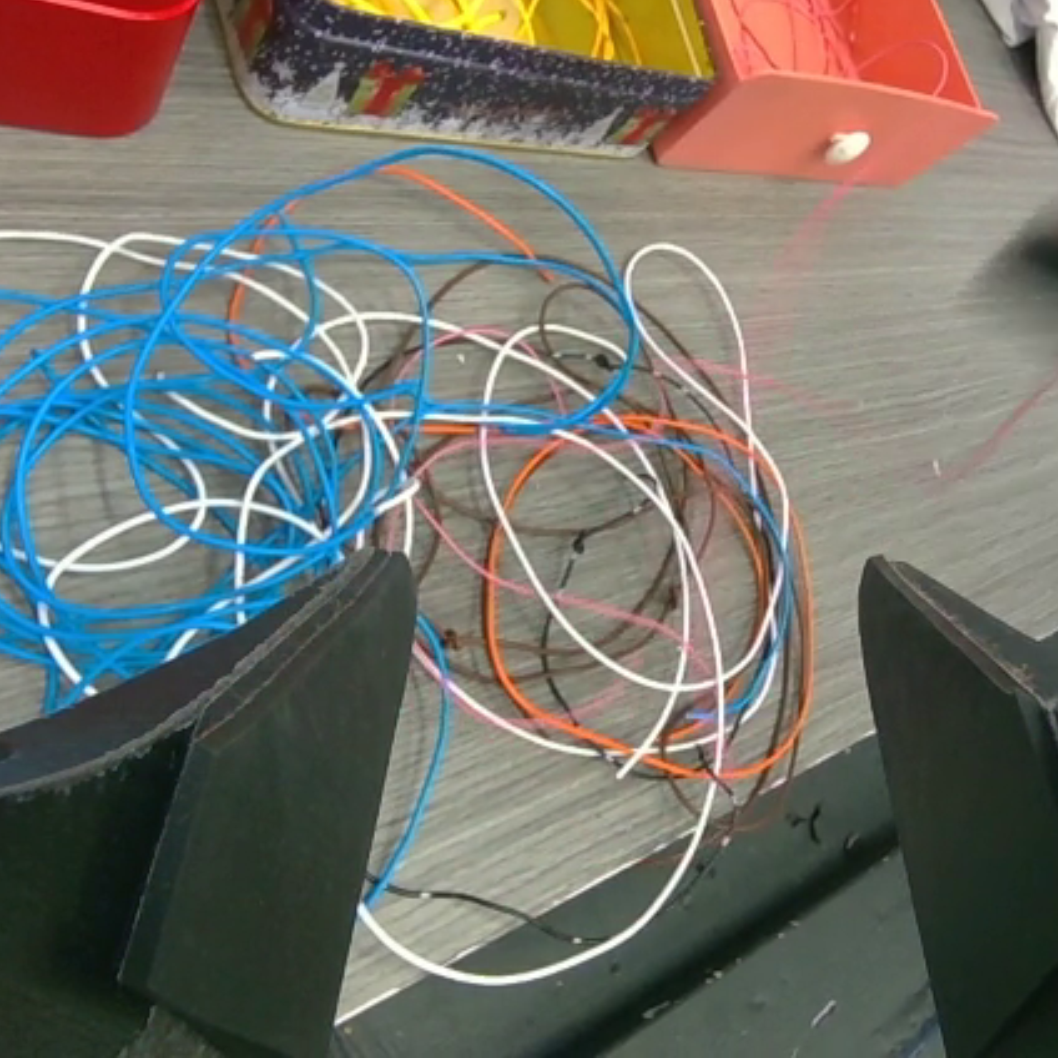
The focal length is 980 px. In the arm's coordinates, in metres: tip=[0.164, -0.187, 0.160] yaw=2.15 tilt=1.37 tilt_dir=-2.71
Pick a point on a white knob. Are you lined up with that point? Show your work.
White knob: at (849, 145)
Going straight down, the gripper lands at: (302, 733)
Offset right in the image ≈ 0.196 m
Offset up in the image ≈ 0.277 m
Image right, in the arm's axes = (cos(yaw), sin(yaw)) = (cos(2.15), sin(2.15)) = (-0.547, 0.837)
Image up, in the arm's axes = (-sin(yaw), cos(yaw)) = (-0.837, -0.547)
Move = offset right × image right + offset up × image up = 0.196 × (-0.547, 0.837) + 0.277 × (-0.837, -0.547) = (-0.339, 0.013) m
Target = tip + move = (0.164, -0.187) + (-0.339, 0.013) = (-0.175, -0.174) m
Distance to move = √((-0.339)² + 0.013²) = 0.339 m
Lined up (within 0.02 m)? 0.339 ≥ 0.02, so no
